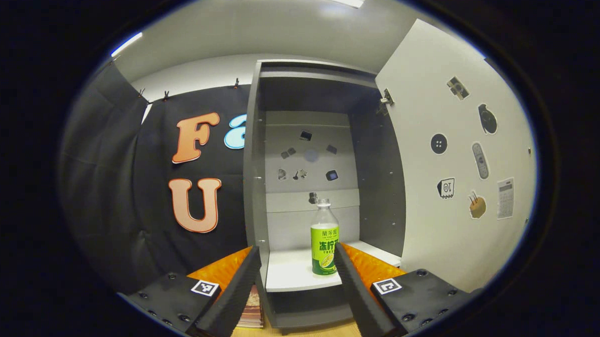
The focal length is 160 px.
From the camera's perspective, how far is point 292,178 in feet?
1.836

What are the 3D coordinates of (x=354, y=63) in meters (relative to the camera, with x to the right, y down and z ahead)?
(0.775, -1.692, 1.698)

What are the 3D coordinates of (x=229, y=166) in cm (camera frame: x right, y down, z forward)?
(-31.7, -1.5, 66.8)

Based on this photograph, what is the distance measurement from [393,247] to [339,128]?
53.8 cm

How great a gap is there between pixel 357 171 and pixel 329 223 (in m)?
0.345

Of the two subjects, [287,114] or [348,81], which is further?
[287,114]

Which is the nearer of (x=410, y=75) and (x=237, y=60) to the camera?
(x=410, y=75)

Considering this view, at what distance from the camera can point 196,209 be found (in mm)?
602

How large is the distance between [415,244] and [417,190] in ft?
0.461

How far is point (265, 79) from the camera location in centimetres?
37.6

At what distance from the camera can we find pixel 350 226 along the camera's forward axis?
0.541m

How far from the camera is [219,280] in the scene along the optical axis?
2.74 inches

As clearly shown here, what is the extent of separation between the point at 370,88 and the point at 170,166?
0.959m

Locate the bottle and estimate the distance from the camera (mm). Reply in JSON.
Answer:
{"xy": [324, 239], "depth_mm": 289}

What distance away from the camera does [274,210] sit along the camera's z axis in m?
0.520

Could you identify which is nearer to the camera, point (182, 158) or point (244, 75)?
point (182, 158)

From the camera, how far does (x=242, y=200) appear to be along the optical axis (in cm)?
63.5

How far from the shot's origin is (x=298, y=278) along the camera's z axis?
0.919 ft
